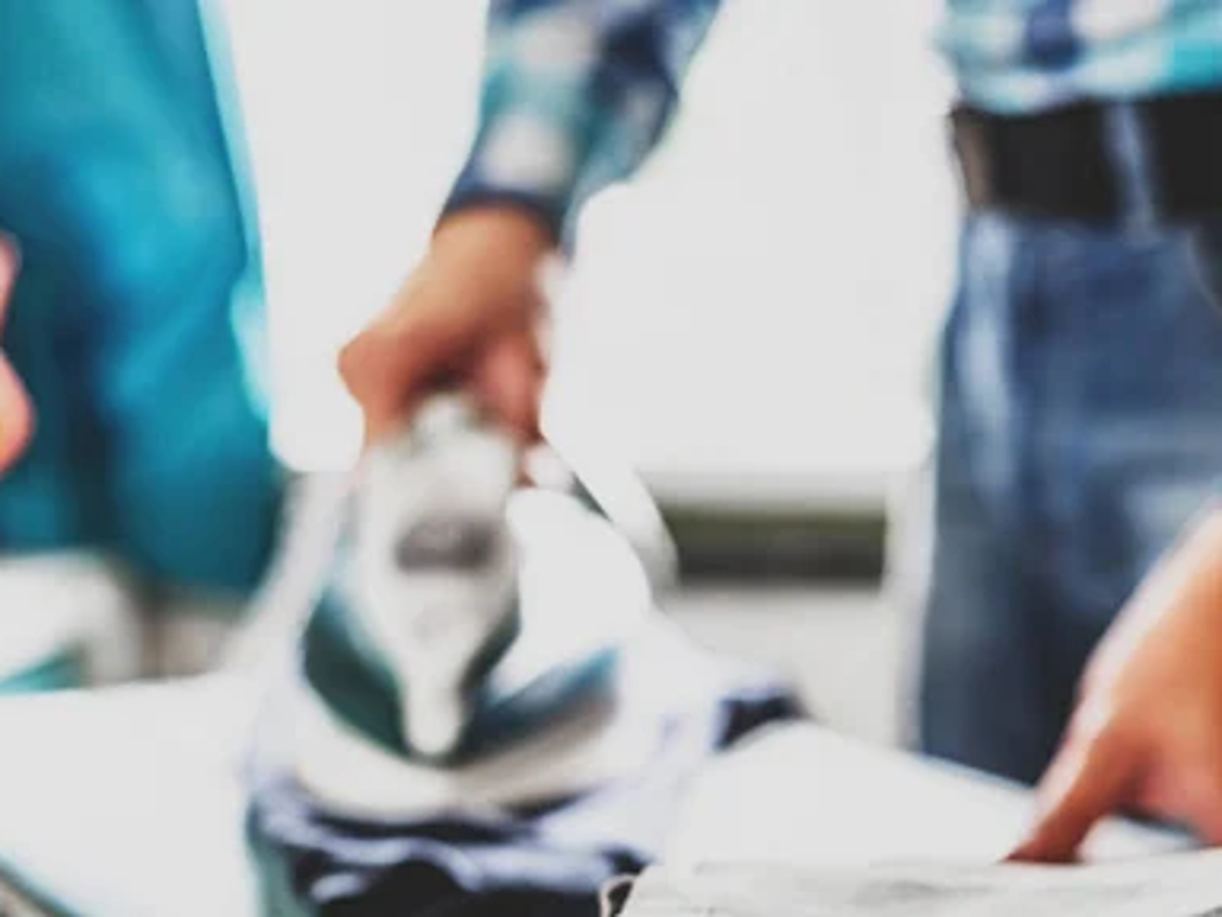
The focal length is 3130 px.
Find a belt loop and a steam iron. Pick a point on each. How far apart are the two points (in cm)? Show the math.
Belt loop: at (1134, 163), depth ≈ 125.3 cm
Steam iron: at (463, 635), depth ≈ 116.4 cm
Difference across the image ≈ 31.8 cm
Depth difference = 125.3 − 116.4 = 8.9 cm
Distance = √(difference across the image² + depth difference²) = √(31.8² + 8.9²) = 33.0 cm
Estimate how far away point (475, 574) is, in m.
1.170
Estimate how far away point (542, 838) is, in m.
1.128
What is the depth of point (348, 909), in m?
1.088
